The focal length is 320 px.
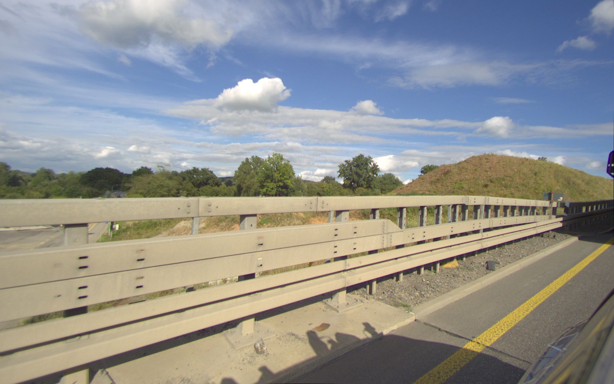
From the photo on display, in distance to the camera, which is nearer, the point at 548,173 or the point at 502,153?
the point at 548,173

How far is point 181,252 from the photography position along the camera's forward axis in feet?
133

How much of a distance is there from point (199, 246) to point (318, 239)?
16172 millimetres

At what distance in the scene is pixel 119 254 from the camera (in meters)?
41.0

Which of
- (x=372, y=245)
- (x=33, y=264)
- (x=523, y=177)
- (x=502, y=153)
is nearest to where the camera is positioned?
(x=372, y=245)

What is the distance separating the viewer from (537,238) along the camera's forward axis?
32.1 feet

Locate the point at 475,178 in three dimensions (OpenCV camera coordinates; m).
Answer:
(38.70, -2.09, 71.42)

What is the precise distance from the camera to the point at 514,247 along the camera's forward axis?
795 cm

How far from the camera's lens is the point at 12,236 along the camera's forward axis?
52.6 m

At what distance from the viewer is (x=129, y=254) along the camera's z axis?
4136 cm

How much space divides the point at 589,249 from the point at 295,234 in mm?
37188

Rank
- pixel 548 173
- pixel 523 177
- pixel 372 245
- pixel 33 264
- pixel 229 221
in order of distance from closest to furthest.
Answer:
pixel 372 245 → pixel 33 264 → pixel 229 221 → pixel 523 177 → pixel 548 173

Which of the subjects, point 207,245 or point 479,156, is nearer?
point 207,245

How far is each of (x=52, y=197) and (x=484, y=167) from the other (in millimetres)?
84553

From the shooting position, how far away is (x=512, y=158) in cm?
7666

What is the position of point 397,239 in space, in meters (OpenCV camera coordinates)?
(7.08, 3.63, 23.65)

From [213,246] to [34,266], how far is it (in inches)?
764

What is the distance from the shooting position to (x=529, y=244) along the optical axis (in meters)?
8.38

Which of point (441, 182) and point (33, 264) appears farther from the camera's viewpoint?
point (441, 182)

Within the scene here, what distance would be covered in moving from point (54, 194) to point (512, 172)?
275 feet

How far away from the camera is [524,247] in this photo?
792 cm

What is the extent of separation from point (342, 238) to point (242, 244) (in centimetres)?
1392

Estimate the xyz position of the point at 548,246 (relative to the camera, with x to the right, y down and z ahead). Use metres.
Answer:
(6.36, 1.44, 8.21)
